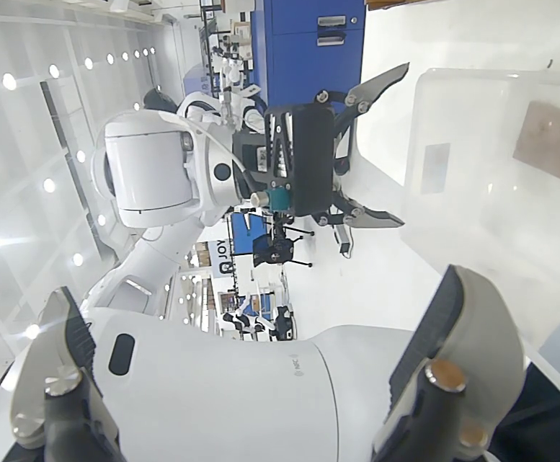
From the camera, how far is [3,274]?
379.2cm

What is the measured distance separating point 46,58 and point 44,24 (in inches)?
23.20

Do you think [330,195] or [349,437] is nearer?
[330,195]

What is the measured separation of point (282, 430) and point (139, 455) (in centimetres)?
16.6

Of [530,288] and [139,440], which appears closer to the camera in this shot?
[139,440]

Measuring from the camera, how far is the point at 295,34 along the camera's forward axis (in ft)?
4.54

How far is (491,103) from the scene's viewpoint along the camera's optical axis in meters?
0.43

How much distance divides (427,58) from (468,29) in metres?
0.09

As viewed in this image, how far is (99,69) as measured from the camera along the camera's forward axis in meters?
6.64

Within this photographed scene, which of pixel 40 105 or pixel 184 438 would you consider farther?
pixel 40 105

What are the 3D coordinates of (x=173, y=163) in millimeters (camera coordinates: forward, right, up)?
(326, -97, 64)

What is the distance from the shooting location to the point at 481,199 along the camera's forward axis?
0.46 metres

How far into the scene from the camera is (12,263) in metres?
3.94

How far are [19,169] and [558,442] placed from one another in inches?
221.30

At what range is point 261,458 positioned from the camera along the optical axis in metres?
0.36

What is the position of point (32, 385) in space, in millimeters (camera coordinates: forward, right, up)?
(76, -63, -39)

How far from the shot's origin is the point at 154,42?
7561 mm

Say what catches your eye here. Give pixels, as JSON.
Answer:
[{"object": "clear plastic bin", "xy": [458, 117]}]
